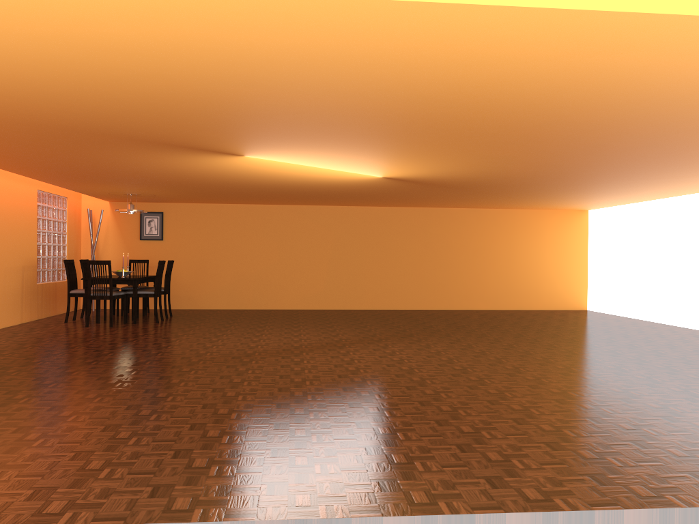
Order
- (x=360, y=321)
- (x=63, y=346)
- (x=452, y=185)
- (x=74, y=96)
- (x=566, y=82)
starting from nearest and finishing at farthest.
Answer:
(x=566, y=82), (x=74, y=96), (x=63, y=346), (x=452, y=185), (x=360, y=321)

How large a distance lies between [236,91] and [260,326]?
4684 millimetres

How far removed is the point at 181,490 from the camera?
2.22 m

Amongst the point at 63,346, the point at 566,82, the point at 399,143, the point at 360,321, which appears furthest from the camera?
the point at 360,321

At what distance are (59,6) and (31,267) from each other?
6.58 m

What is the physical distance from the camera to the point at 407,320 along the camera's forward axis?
27.5 ft

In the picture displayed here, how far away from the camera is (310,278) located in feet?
32.7

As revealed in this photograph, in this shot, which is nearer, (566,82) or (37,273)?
(566,82)

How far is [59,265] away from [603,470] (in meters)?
8.22

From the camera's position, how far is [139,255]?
382 inches

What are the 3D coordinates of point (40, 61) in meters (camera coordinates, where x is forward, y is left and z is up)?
(2.68, 1.37, 0.89)

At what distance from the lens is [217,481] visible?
91.2 inches

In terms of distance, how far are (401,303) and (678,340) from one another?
4474 mm

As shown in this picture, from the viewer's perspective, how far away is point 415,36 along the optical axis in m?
2.33

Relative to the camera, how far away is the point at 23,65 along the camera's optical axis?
2728mm

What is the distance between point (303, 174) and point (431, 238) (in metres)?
4.35

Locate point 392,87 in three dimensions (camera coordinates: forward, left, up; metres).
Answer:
(3.03, -0.22, 0.87)

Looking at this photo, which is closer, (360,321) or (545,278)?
(360,321)

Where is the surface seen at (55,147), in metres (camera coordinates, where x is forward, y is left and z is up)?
(4.79, 2.33, 0.91)

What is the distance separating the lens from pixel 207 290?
9.81 metres

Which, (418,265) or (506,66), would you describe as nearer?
(506,66)

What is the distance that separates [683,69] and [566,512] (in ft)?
6.46

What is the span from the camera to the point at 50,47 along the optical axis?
249cm
